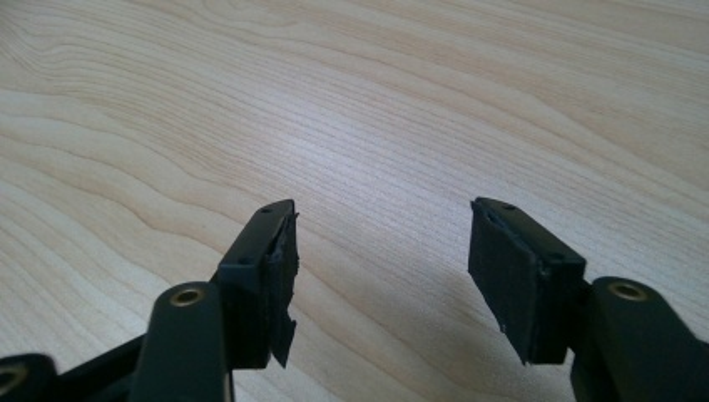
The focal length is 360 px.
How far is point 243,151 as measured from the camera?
163 mm

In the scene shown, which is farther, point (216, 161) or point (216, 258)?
point (216, 161)

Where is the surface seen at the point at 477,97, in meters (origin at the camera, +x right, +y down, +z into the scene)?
(0.054, -0.045, 0.157)

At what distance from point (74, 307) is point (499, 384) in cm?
15.7

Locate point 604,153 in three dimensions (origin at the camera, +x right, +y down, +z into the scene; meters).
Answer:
(0.095, -0.018, 0.138)

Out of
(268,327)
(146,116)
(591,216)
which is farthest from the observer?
(146,116)

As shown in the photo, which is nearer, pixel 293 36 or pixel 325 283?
pixel 325 283

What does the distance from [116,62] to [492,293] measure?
0.758ft

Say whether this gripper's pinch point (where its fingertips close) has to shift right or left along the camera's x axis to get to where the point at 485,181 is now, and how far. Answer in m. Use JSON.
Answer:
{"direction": "right", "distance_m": 0.042}

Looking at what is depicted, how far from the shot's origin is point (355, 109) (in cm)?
16.4

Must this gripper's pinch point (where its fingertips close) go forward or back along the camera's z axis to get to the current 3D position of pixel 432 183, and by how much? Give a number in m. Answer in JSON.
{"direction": "forward", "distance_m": 0.030}

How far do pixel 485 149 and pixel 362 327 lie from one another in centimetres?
8.4

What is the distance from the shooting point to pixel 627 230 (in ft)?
0.406

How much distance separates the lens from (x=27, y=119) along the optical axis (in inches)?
7.71

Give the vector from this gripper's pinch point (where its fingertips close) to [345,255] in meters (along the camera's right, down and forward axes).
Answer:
(-0.012, 0.014, 0.022)

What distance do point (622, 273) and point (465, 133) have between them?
0.074 metres

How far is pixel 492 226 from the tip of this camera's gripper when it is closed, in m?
0.036

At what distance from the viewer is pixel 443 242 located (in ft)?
0.431

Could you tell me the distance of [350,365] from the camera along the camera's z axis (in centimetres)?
11.7

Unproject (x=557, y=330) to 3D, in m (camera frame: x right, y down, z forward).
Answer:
(0.039, 0.025, 0.069)

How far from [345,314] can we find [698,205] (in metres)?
0.127

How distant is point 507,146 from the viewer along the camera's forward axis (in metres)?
0.145

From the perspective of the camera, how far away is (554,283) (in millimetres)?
66

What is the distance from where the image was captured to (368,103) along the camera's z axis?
165 mm

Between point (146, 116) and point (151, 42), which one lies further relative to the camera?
point (151, 42)

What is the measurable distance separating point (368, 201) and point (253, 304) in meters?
0.081

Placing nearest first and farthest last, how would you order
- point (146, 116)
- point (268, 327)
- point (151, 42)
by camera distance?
1. point (268, 327)
2. point (146, 116)
3. point (151, 42)
